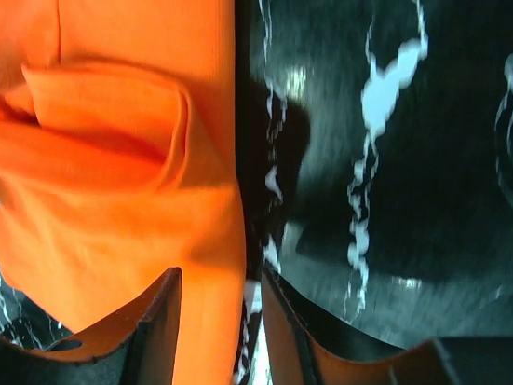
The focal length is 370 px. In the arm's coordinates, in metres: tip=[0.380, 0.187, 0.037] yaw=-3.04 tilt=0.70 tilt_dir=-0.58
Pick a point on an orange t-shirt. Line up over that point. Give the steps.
Orange t-shirt: at (87, 109)
Going straight down, the gripper lands at: (227, 268)
Offset right in the image ~ -0.065 m
Offset up in the image ~ 0.061 m
Image right, in the arm's axes = (cos(yaw), sin(yaw)) = (cos(-3.04), sin(-3.04)) = (-0.995, -0.101)
Image up, in the arm's axes = (-sin(yaw), cos(yaw)) = (0.101, -0.995)
Move = offset right * image right + offset up * image up = -0.065 * (-0.995, -0.101) + 0.061 * (0.101, -0.995) = (0.071, -0.054) m
Target = tip + move = (0.380, 0.187) + (0.071, -0.054) = (0.451, 0.133) m
Distance to move = sqrt(0.071**2 + (-0.054)**2) = 0.089 m
Lined up to begin with (within 0.02 m)? 0.089 >= 0.02, so no
